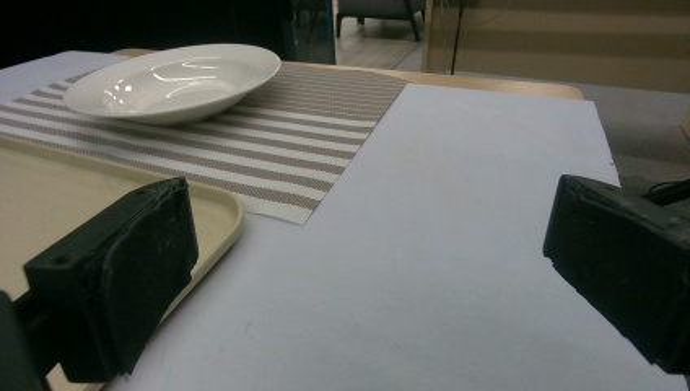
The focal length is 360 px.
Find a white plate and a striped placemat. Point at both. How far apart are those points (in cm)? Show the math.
White plate: at (171, 87), depth ≈ 41.6 cm
Striped placemat: at (272, 150), depth ≈ 30.3 cm
Gap across the image ≈ 16.9 cm
Depth gap = 41.6 - 30.3 = 11.3 cm
Distance = √(gap across the image² + depth gap²) = √(16.9² + 11.3²) = 20.3 cm
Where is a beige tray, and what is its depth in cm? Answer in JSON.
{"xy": [61, 184], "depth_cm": 27.0}
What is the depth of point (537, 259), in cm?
19.2
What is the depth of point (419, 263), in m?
0.196
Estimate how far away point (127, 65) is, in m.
0.414
